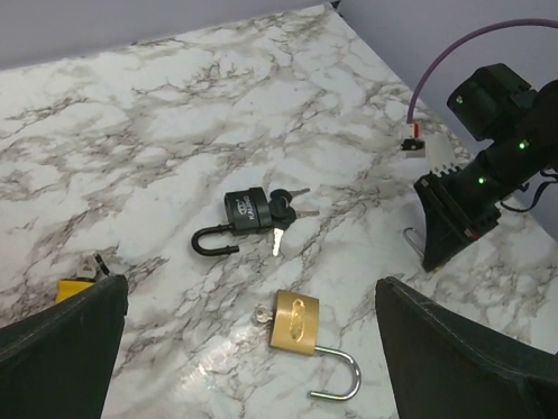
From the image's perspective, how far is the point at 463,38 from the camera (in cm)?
69.1

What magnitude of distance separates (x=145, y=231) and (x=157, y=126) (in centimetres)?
16.2

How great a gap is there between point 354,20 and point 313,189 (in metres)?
0.475

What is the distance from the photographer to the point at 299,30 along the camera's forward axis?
2.645 feet

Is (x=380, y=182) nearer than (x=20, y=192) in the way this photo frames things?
No

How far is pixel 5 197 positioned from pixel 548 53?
2.494 feet

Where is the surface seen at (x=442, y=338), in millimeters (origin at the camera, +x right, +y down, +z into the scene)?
(35, 28, 93)

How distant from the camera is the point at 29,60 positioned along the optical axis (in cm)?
58.0

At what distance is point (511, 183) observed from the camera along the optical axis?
49.8 cm

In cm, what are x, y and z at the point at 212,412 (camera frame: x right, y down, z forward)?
(-6.5, 20.1, 42.1)

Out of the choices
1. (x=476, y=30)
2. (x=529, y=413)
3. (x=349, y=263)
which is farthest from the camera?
(x=476, y=30)

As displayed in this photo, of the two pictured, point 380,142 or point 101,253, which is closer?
point 101,253

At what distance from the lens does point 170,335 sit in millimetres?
449

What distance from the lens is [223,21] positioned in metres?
0.754

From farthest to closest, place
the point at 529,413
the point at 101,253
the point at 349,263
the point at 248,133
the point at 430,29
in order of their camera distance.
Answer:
1. the point at 430,29
2. the point at 248,133
3. the point at 349,263
4. the point at 101,253
5. the point at 529,413

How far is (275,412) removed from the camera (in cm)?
43.9

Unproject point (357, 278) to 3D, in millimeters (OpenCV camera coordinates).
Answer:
(100, 88, 559)

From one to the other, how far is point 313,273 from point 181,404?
0.218m

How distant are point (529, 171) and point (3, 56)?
0.642m

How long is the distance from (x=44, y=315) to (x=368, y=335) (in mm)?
463

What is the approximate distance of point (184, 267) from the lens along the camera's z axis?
494 mm

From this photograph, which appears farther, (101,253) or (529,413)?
(101,253)

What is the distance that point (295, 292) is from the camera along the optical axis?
1.651 ft
